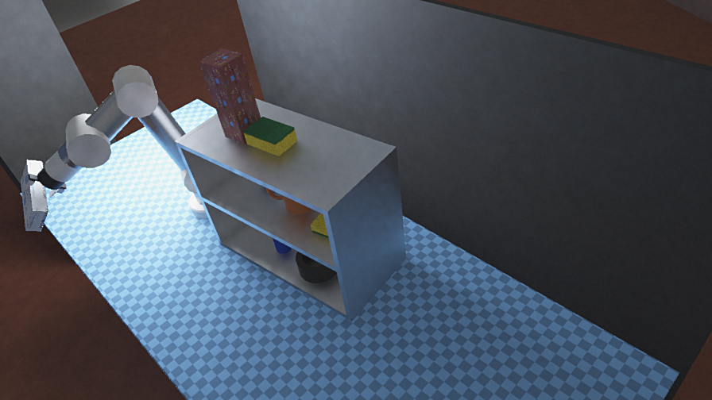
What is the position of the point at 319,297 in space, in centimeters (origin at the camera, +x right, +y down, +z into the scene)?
(-9.2, 24.9, 134.3)

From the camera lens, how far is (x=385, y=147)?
117.7cm

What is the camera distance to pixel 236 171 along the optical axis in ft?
3.897

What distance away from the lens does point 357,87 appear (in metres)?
1.902

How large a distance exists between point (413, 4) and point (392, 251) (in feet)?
2.317

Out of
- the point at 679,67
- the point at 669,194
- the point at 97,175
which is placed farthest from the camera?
the point at 97,175

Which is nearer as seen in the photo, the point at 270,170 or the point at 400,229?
the point at 270,170

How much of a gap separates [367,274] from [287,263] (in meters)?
0.276

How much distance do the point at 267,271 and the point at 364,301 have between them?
0.303 meters

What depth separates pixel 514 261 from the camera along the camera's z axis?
1.803 m

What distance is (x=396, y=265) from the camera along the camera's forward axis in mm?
1386

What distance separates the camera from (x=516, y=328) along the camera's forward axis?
122.3 centimetres

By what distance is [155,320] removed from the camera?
4.499 ft

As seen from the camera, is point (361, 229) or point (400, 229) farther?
point (400, 229)

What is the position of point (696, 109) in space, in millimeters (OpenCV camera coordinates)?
(708, -189, 1092)

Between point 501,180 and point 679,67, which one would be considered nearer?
point 679,67

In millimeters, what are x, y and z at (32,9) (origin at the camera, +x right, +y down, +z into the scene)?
(-1237, -732, 2012)

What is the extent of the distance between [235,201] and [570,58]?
899 millimetres

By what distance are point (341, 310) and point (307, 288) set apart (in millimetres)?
119

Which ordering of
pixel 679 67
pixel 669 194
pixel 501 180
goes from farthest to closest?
pixel 501 180, pixel 669 194, pixel 679 67

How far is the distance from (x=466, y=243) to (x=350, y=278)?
84.5 cm

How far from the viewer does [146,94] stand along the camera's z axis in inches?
52.76

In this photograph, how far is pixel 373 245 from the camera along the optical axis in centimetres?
124.8
